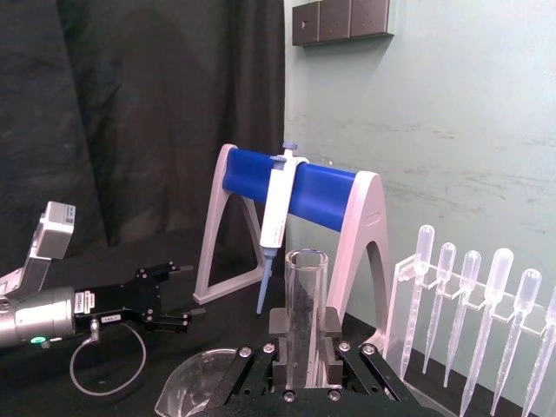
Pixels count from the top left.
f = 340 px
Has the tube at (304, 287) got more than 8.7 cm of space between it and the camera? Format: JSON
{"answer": true}
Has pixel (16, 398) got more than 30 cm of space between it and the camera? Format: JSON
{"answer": true}
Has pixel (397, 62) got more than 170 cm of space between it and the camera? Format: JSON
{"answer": false}
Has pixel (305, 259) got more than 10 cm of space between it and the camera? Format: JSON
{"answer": true}
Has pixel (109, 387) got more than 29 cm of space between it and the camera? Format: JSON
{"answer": true}
